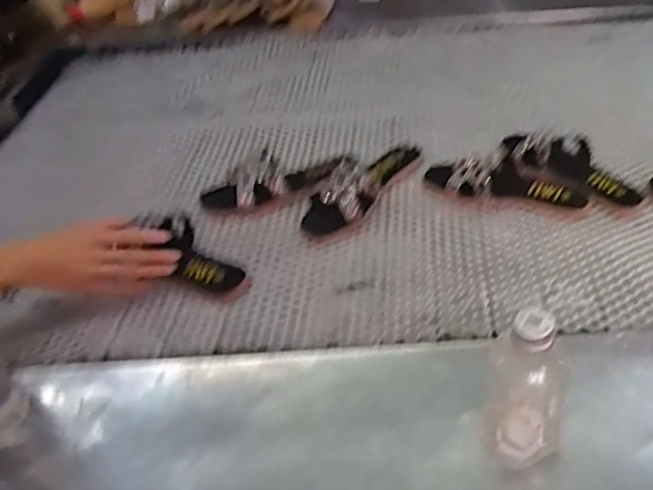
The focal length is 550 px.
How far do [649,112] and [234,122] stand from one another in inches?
30.19

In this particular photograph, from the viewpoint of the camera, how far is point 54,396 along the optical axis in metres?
0.664

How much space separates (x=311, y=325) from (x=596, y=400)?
34.2cm

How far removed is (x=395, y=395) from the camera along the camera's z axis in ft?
1.876

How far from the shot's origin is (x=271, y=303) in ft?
2.403

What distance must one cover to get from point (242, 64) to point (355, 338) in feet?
2.573

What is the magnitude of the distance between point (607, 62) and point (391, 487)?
0.904 meters

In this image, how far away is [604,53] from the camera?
3.349ft

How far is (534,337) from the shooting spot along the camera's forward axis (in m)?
0.380

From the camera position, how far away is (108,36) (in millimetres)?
1417

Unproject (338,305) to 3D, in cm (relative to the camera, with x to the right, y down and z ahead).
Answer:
(2.2, 7.5, 70.6)

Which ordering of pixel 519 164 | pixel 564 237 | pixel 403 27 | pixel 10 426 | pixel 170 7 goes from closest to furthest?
pixel 10 426
pixel 564 237
pixel 519 164
pixel 403 27
pixel 170 7

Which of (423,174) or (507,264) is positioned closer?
(507,264)

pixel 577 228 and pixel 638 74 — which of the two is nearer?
pixel 577 228

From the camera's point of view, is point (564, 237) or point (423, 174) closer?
point (564, 237)

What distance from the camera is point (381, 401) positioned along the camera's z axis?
56.9cm

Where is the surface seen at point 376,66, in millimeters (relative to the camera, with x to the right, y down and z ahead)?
(110, -356, 1113)

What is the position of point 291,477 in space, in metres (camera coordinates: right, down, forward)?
(-0.027, 0.216, 0.528)

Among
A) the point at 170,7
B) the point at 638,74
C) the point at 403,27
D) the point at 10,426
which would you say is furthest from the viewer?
the point at 170,7

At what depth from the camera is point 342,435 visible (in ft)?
1.804

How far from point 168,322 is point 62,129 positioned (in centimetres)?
67.8

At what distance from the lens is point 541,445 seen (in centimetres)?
47.1

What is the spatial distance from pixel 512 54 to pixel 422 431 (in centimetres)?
80.1
